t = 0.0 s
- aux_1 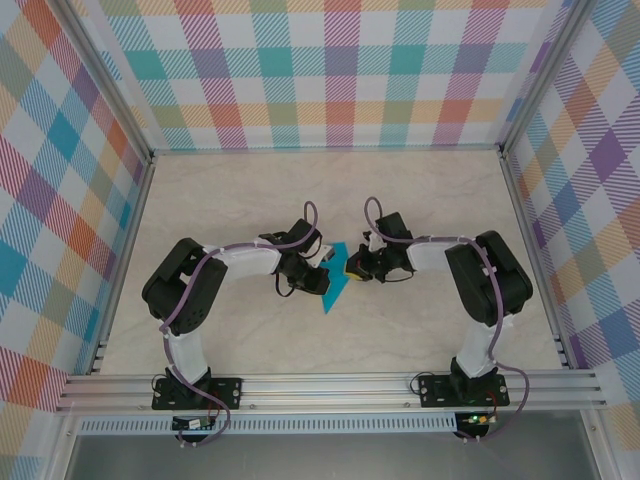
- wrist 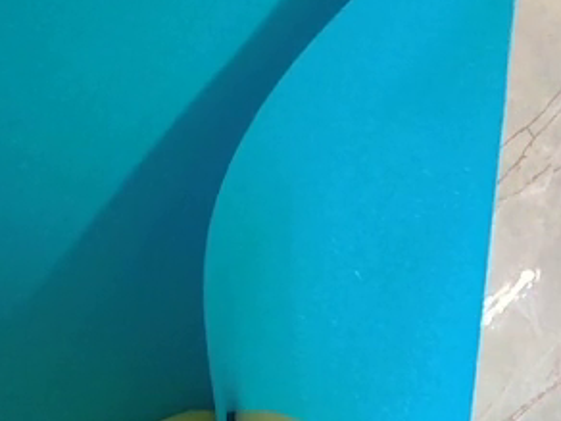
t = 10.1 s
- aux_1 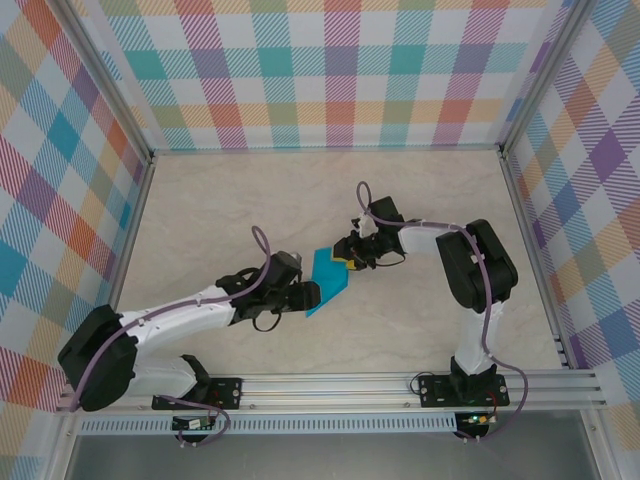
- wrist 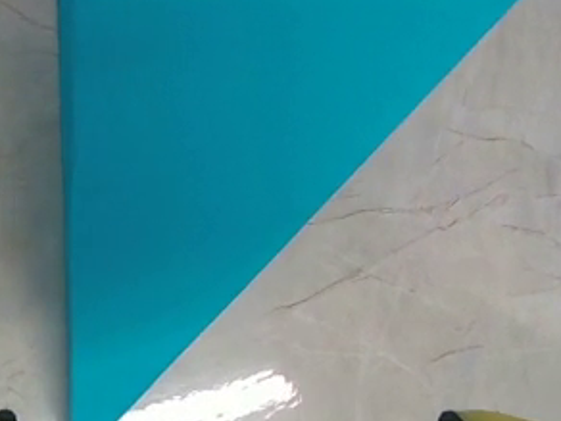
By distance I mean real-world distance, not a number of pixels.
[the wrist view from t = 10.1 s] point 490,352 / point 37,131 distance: 140 millimeters
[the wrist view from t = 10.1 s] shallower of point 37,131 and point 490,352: point 37,131
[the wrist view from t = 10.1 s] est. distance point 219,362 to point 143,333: 22 millimeters
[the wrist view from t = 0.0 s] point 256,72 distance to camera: 83 millimeters
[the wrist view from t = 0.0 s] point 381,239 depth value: 97 millimeters
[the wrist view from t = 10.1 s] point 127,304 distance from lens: 158 millimeters
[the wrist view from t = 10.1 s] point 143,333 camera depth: 161 millimeters
